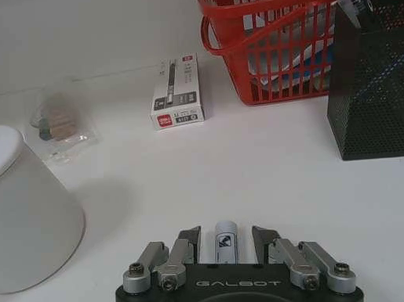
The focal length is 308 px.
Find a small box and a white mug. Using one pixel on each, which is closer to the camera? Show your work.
Small box: pixel (178, 94), depth ≈ 36.0 cm
White mug: pixel (11, 203), depth ≈ 19.5 cm
Comparison: 19.5 < 36.0
Closer: white mug
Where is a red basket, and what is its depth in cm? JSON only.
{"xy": [276, 51], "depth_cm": 29.7}
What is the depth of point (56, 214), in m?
0.228
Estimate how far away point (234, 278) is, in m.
0.125
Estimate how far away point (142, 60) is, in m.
0.479
